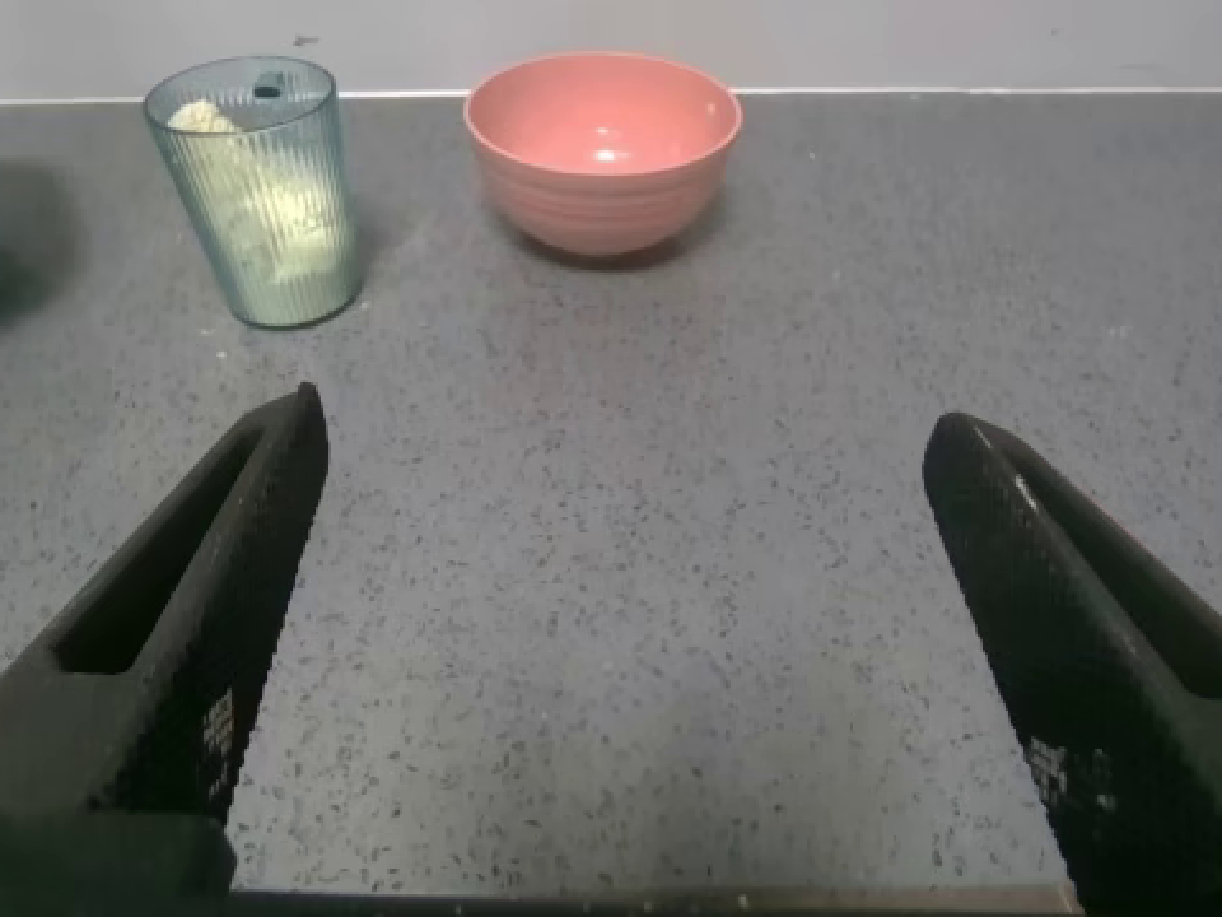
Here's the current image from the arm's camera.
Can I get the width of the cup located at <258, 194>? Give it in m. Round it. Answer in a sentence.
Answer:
A grasp on the cup located at <258, 194> requires a jaw opening of about 0.08 meters.
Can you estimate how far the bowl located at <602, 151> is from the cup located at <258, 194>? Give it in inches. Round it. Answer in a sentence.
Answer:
The segment joining the cup located at <258, 194> and the bowl located at <602, 151> has a length of 9 inches.
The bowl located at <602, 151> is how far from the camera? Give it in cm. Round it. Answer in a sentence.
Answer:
The bowl located at <602, 151> has a depth from the camera of 51 centimeters.
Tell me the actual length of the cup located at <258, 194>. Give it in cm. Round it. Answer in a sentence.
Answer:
The maximum extent of the cup located at <258, 194> is roughly 14 centimeters.
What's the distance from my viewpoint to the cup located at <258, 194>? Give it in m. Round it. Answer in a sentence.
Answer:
From the lens, the cup located at <258, 194> is about 0.37 meters away.
